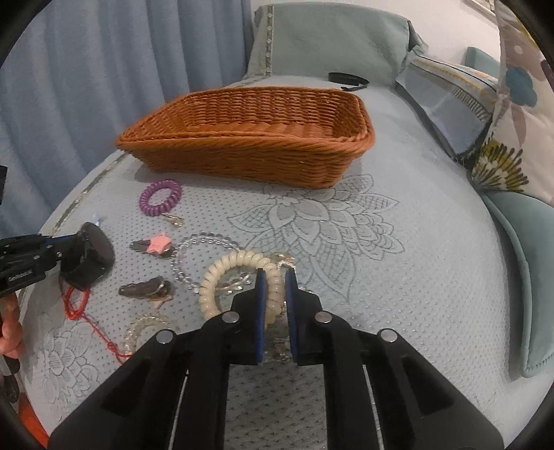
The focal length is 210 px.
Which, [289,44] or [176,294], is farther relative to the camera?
[289,44]

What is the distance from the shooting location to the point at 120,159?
1.038 ft

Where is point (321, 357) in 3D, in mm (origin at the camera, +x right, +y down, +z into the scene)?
(16, 45, 61)

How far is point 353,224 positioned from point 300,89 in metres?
0.220

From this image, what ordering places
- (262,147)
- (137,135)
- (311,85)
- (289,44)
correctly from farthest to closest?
1. (289,44)
2. (311,85)
3. (137,135)
4. (262,147)

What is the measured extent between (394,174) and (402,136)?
161 mm

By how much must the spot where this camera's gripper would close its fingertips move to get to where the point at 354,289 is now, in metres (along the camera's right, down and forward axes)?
(0.053, 0.008, 0.006)

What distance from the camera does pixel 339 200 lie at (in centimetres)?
19.4

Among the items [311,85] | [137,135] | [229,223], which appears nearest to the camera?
[229,223]

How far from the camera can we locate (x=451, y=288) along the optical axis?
0.128 meters

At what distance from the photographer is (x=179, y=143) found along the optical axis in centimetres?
16.7

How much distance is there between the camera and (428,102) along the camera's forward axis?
421 millimetres

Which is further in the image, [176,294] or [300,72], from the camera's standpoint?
[300,72]

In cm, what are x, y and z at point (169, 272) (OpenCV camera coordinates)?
(-8.3, 3.7, 14.9)

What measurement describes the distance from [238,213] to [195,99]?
261 millimetres

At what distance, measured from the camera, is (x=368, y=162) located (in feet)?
0.784

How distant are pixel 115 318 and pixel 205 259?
9.4cm

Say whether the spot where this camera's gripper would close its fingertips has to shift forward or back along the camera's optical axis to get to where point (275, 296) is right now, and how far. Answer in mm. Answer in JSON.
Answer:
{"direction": "back", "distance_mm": 20}

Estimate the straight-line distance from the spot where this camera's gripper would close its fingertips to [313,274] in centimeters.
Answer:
2.9

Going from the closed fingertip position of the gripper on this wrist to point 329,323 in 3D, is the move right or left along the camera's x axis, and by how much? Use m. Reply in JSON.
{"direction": "right", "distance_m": 0.018}

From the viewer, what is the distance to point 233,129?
289 mm

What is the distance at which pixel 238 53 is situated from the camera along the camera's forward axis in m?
0.829

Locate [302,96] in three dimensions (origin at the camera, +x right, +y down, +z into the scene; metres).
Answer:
(0.039, -0.188, 0.270)

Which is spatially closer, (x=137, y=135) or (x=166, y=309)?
(x=166, y=309)

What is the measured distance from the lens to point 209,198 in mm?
204

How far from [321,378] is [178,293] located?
0.365 feet
